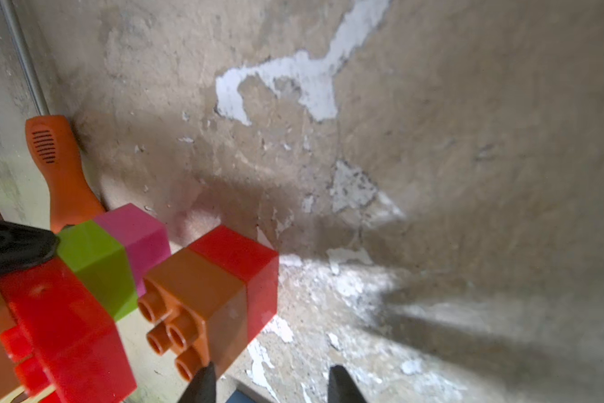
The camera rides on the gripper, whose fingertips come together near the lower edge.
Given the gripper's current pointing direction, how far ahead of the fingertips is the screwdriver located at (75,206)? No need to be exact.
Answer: Approx. 10 cm.
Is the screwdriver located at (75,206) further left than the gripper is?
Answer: Yes.
